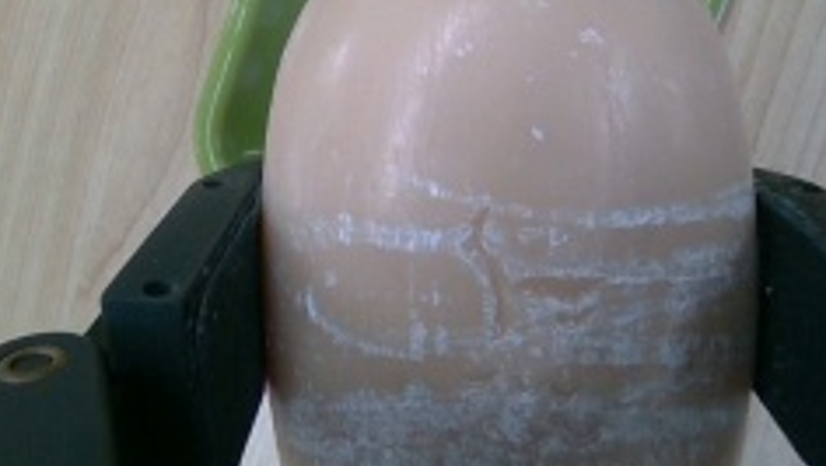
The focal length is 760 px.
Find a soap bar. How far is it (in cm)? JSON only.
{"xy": [512, 303], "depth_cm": 6.8}
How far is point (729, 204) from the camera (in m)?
0.073
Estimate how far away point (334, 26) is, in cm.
7.3
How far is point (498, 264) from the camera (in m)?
0.068
